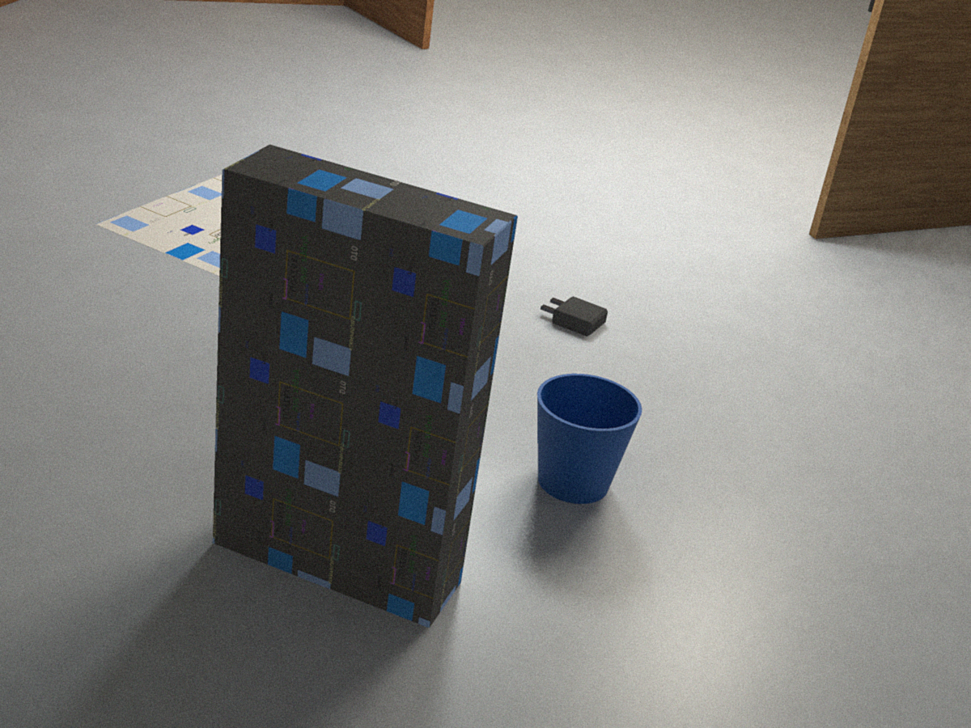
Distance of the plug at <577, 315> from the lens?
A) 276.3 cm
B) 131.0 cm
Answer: B
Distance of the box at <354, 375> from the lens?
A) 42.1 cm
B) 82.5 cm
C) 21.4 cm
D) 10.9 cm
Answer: B
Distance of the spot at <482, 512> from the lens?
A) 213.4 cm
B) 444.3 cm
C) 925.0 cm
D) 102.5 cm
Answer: D
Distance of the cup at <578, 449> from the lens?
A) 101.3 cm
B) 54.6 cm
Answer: A
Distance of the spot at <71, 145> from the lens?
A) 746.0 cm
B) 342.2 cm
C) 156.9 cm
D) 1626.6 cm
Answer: C
